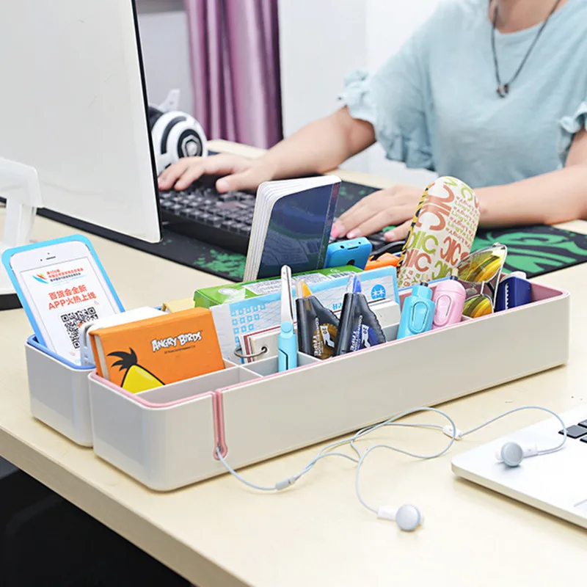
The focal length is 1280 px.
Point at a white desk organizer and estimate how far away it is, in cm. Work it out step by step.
Pixel: (316, 393)
Opposite edges: (96, 448), (566, 331)
Apparent size = √((566 - 96)² + (448 - 331)²) = 484 px
Real size ≈ 33.1 cm
Depth = focal length × real size / apparent size = 1280 × 33.1 / 484 = 87.5 cm
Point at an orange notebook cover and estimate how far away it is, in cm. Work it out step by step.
Pixel: (157, 350)
Opposite edges: (95, 360), (217, 340)
Apparent size = √((217 - 95)² + (360 - 340)²) = 124 px
Real size ≈ 8.4 cm
Depth = focal length × real size / apparent size = 1280 × 8.4 / 124 = 86.7 cm
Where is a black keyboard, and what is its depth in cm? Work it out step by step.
Pixel: (216, 217)
Opposite edges: (161, 206), (384, 243)
Apparent size = √((384 - 161)² + (243 - 206)²) = 226 px
Real size ≈ 24.5 cm
Depth = focal length × real size / apparent size = 1280 × 24.5 / 226 = 138.8 cm
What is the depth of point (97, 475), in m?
0.857
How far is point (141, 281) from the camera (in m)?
1.227
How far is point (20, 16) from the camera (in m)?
1.088
